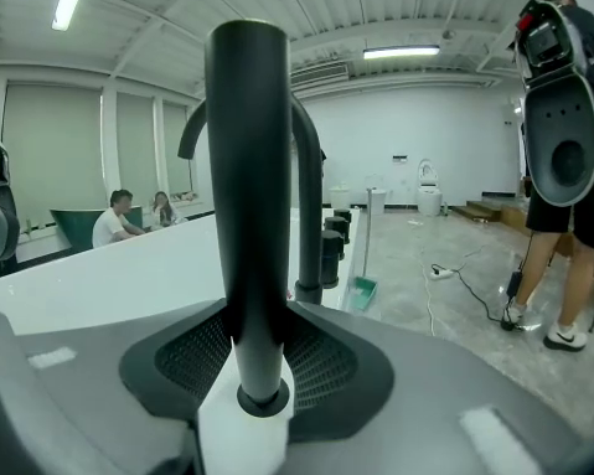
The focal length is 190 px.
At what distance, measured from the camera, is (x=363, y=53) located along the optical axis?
6.206 feet

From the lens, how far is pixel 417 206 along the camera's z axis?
11.472 feet

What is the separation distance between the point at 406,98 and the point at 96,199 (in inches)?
226.91

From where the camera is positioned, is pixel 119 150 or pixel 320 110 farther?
pixel 320 110

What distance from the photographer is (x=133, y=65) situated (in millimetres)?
1429

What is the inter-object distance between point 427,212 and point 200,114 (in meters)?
3.757

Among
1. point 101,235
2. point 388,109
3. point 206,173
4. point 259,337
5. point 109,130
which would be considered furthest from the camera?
point 206,173

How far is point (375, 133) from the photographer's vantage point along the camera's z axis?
10.804 feet

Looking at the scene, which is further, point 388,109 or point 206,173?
point 206,173

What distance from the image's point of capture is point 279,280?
79mm

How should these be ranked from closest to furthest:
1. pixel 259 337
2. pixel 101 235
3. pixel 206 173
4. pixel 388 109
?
pixel 259 337, pixel 101 235, pixel 388 109, pixel 206 173

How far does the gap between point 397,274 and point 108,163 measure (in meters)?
3.881

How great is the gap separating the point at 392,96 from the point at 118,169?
201.21 inches

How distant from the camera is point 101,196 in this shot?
75.01 inches

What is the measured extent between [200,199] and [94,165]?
223.8 centimetres

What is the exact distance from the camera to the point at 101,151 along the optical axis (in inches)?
67.59

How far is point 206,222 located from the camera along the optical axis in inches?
34.10

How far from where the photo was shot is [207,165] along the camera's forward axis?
12.301ft

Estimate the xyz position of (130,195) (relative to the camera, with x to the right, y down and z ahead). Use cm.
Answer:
(-176.4, -40.4, 148.4)

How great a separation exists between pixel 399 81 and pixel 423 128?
98.1cm

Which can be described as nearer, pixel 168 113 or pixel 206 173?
pixel 168 113

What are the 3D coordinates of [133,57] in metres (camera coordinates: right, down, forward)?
(-2.300, -2.591, 1.286)

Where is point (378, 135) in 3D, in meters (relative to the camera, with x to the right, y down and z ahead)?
(1.681, -1.930, 3.288)
